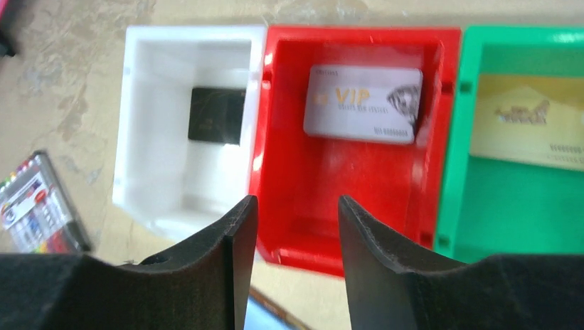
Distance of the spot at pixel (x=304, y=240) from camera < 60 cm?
yes
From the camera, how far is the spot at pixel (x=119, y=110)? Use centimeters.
Somewhere near 35.0 cm.
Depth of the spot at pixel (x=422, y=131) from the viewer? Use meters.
About 0.208 m from the camera.
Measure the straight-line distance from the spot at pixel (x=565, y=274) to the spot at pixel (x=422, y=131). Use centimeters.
Looks like 19.0 cm.
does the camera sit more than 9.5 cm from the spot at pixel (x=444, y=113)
yes
